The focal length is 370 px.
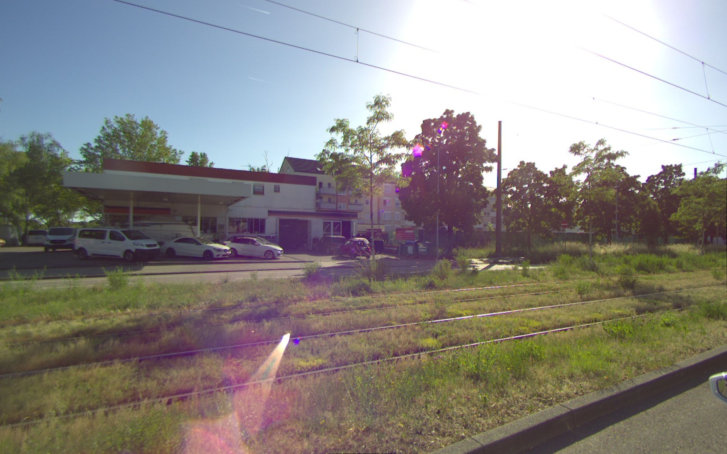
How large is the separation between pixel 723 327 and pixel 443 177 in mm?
27092

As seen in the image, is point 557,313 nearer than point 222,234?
Yes

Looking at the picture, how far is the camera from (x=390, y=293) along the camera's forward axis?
974 cm

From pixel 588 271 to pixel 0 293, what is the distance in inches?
749

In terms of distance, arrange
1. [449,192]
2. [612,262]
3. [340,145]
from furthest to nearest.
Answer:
[449,192], [612,262], [340,145]

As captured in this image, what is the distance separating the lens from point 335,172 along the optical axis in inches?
529

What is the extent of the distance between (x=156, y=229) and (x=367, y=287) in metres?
22.7

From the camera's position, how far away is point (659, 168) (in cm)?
5356

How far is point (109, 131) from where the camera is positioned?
5460cm

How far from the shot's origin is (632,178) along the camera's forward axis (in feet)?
149

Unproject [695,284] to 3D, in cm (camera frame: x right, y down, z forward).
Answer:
(1028, 164, 1164)

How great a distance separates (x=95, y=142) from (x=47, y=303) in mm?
57116

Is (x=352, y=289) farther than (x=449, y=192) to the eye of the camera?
No

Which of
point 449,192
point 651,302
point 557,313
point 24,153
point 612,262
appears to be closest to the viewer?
point 557,313

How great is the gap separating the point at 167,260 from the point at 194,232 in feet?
25.4

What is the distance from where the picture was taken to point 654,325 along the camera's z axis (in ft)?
20.4

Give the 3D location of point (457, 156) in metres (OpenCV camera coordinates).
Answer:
(7.78, -5.97, 31.60)

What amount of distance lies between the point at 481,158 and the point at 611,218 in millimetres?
30243

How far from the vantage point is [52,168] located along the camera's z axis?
47798 mm

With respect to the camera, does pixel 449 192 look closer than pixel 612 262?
No

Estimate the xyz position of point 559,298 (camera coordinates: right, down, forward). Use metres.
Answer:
(4.86, 1.66, 9.36)

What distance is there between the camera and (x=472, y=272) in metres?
14.6

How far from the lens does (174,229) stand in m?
27.8
